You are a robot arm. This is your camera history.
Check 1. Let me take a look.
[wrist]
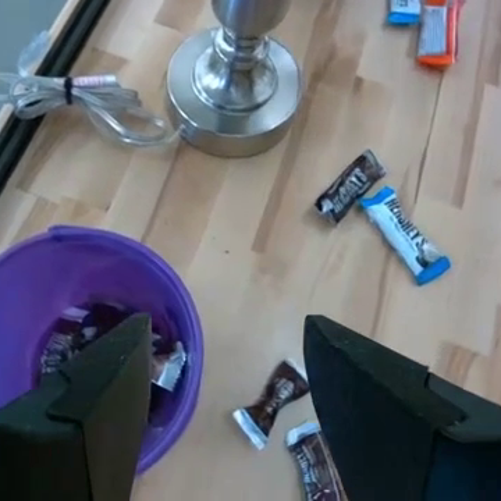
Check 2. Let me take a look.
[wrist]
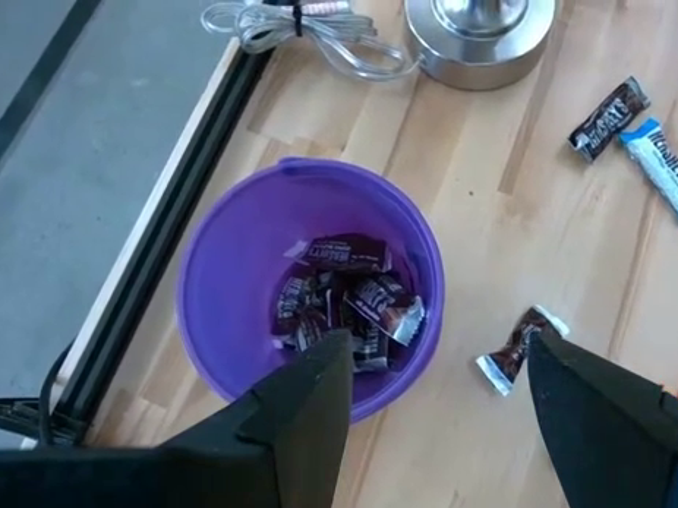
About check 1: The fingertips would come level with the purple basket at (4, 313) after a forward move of 17.0cm.
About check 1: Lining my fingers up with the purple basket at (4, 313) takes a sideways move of 13.3cm to the left.
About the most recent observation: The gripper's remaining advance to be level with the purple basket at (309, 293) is 22.5cm.
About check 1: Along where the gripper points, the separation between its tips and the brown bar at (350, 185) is 30.8cm.
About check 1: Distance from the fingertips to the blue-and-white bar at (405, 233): 33.8cm.
